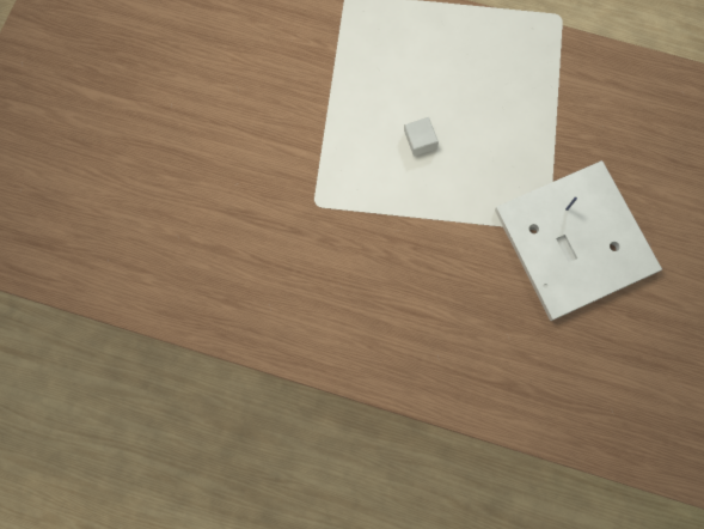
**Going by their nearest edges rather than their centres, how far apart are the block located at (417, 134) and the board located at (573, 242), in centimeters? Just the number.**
13.3

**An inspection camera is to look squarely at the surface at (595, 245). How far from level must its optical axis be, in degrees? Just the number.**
90

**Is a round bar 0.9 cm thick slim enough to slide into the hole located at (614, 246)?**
yes

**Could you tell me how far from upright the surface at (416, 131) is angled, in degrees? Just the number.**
90

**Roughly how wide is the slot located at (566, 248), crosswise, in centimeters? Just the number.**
1.6

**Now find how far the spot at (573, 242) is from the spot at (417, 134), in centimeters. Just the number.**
28.6

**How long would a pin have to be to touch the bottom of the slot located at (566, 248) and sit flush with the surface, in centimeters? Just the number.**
0.9

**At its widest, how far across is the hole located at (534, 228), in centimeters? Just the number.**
1.5

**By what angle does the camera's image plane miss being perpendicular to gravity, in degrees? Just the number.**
14

